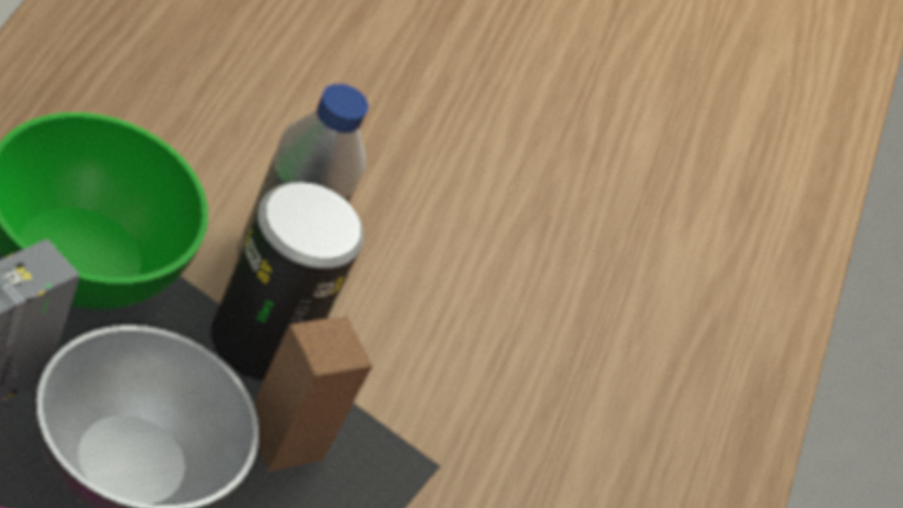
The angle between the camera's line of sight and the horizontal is 43 deg.
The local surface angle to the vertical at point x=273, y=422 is 0 deg.
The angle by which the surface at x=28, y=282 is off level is 1 deg.
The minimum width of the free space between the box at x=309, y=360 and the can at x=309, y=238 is 2.3 centimetres.
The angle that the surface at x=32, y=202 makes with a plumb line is 45 deg.
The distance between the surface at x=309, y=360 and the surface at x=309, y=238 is 7.8 centimetres.
